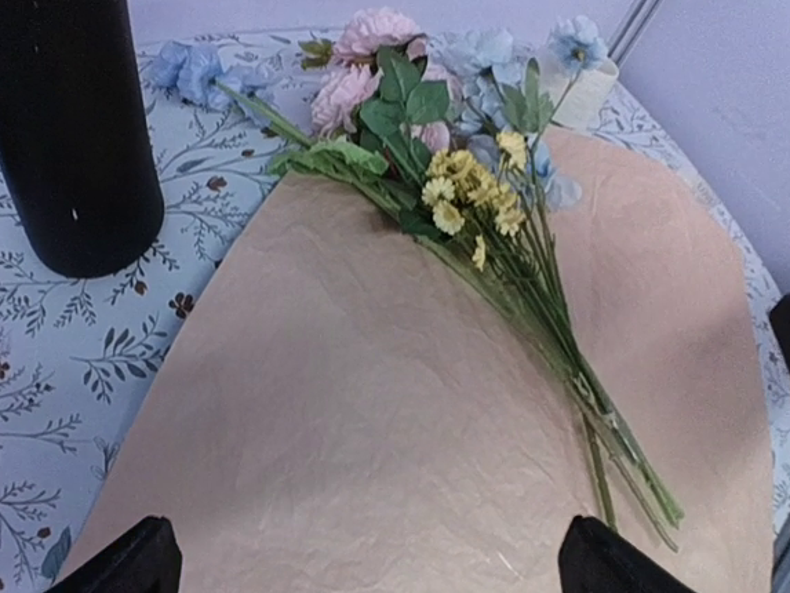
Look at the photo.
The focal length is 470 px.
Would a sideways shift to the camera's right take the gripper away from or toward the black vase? away from
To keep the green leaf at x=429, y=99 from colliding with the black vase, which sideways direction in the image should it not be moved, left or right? left
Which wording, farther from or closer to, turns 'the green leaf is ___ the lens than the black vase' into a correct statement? farther from
